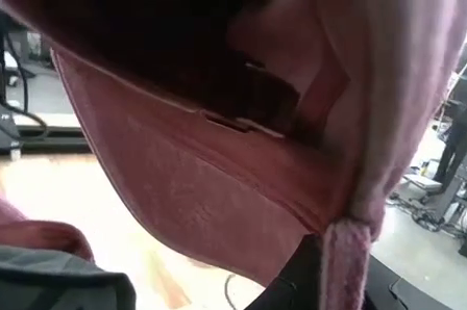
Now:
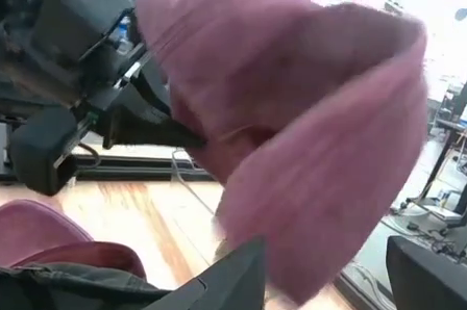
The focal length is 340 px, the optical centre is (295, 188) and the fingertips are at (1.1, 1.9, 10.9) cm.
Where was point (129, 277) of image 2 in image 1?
[68, 259]
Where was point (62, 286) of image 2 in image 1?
out of view
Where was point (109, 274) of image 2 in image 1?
[45, 256]
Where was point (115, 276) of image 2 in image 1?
[51, 258]
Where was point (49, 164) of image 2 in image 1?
out of view
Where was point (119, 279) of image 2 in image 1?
[56, 262]
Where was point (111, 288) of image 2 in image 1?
[41, 273]
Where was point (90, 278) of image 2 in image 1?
[19, 262]
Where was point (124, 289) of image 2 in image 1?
[59, 274]
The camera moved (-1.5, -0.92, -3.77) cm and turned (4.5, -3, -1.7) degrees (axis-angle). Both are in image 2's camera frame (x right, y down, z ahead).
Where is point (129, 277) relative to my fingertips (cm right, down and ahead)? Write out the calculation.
Same point in image 1: (68, 259)
Lens distortion: small
Corrected for the turn = (68, 259) rotated by (-4.5, 3, 1.7) degrees = (87, 278)
Disparity in x = 87 - 129 = -42 px
Pixels from centre = 87 - 295 = -208 px
Depth = (focal length * move right - pixels from centre * move ahead) / disparity = (340 * (-1.5) - (-208) * (-3.77)) / (-42) = (-510 - 784.16) / (-42) = -1294.16 / (-42) = 30.8 cm
Right of the camera = (x - centre x) * depth / focal length = (129 - 295) * 30.8 / 340 = -15.0 cm
Down from the camera = (y - centre y) * depth / focal length = (277 - 188) * 30.8 / 340 = 8.1 cm
From the fingertips = (right, down, depth) - fingertips = (-15.0, 8.1, 30.8) - (1.1, 1.9, 10.9) = (-16.1, 6.2, 19.9) cm
Is that point where the fingertips would close? no
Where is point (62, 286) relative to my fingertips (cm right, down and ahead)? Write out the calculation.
Same point in image 1: out of view, so can't triangulate
Depth by eye: about 27.2 cm
Right of the camera: about -18.9 cm
Down from the camera: about 7.9 cm
From the fingertips = (right, down, depth) - fingertips = (-18.9, 7.9, 27.2) - (1.1, 1.9, 10.9) = (-20.0, 6.0, 16.3) cm
Is that point where the fingertips would close? no
